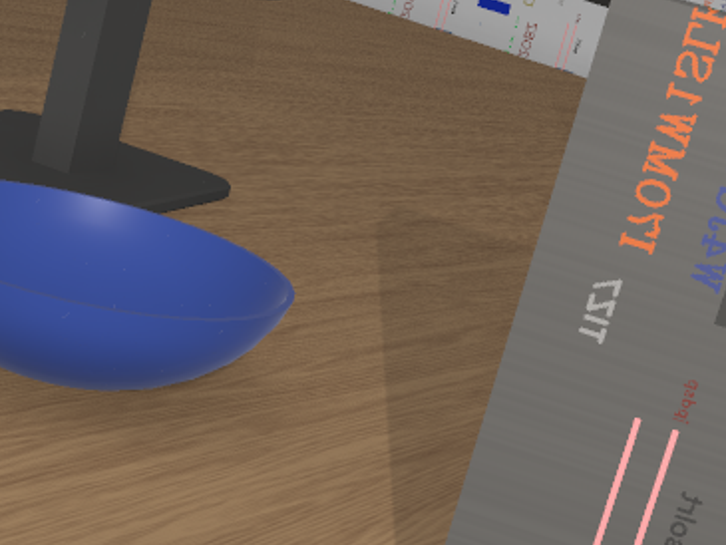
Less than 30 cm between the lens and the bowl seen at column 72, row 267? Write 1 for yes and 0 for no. 0
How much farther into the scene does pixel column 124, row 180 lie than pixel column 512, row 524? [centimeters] Approximately 51.4 cm.
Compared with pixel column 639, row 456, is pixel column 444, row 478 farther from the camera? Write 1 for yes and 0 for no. 1
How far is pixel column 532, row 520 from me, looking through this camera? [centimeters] Depth: 43.2 cm.
